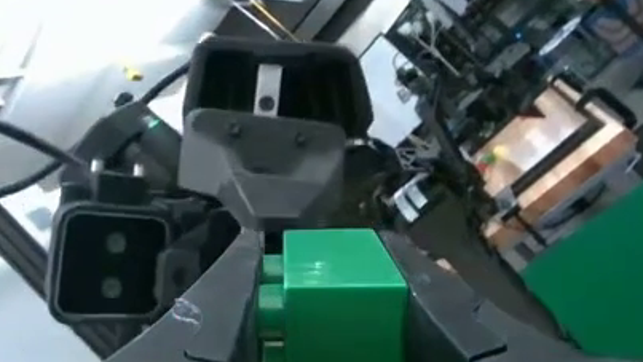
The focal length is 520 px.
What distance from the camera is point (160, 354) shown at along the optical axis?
0.059 m

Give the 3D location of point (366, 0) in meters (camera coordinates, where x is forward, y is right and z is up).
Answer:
(4.427, 0.369, 1.533)

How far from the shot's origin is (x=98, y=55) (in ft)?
11.194

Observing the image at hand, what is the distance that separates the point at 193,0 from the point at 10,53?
164.3cm

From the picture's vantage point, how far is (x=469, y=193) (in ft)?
1.765

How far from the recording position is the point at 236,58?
0.655ft

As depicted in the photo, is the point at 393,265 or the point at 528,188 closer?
the point at 393,265

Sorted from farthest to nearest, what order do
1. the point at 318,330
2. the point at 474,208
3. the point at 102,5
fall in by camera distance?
the point at 102,5
the point at 474,208
the point at 318,330

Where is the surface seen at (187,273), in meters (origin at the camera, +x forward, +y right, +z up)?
(0.201, -0.053, -0.036)

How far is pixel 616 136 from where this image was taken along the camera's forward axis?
1.382 metres

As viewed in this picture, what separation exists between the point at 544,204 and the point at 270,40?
55.77 inches

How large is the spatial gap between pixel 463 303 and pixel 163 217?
16.1 centimetres

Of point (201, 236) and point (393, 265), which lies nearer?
point (393, 265)

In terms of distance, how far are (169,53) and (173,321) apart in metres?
4.228

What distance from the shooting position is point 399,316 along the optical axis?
0.272ft

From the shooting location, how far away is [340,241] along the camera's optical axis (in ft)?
0.334

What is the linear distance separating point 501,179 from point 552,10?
2.593 metres

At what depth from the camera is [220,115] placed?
0.181 m

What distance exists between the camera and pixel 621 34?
13.072 ft

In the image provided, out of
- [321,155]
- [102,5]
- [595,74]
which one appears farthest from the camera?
[595,74]

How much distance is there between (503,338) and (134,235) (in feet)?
0.564

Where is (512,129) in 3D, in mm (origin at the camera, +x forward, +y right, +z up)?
(2144, 759, 206)
